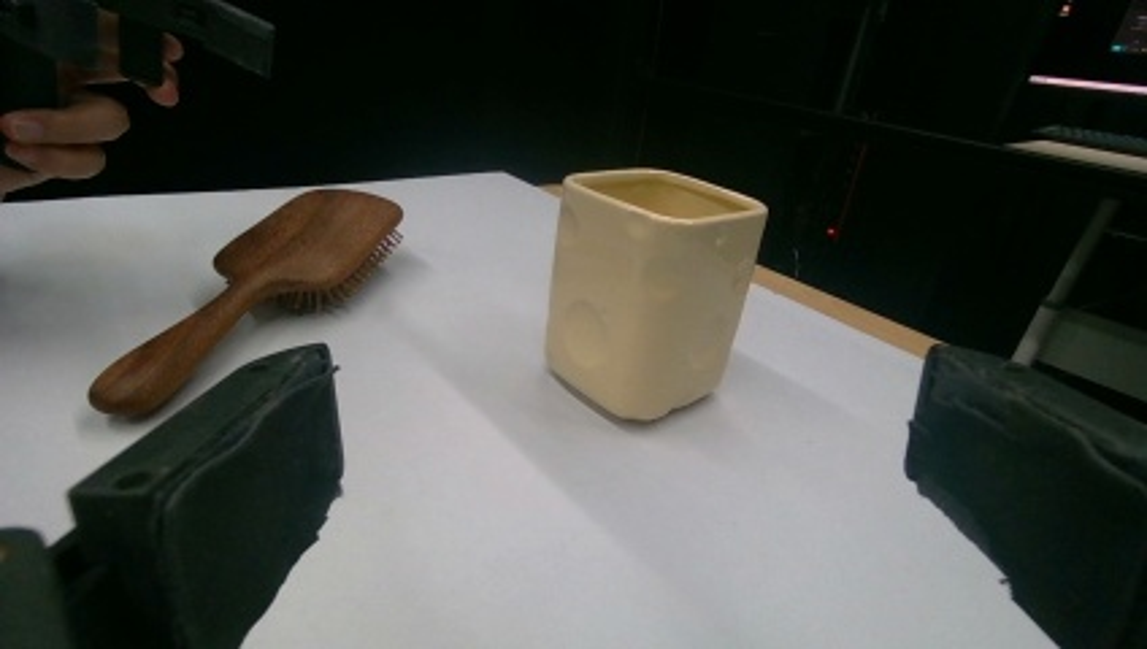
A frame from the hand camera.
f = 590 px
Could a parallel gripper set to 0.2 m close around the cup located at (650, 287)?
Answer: Yep
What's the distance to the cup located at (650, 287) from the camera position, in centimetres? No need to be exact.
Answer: 26 cm
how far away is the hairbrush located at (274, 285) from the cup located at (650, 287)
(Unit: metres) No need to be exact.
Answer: 0.22 m
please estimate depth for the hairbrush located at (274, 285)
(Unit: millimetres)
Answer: 331 mm
